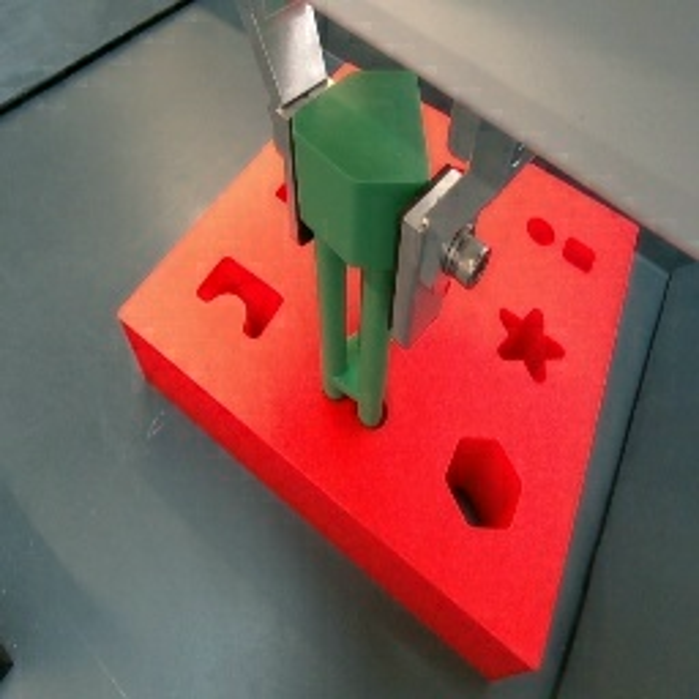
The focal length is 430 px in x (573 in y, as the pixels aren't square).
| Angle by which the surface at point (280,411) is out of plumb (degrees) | 89 |
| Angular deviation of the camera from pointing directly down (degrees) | 33 |
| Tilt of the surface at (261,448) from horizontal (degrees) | 89 |
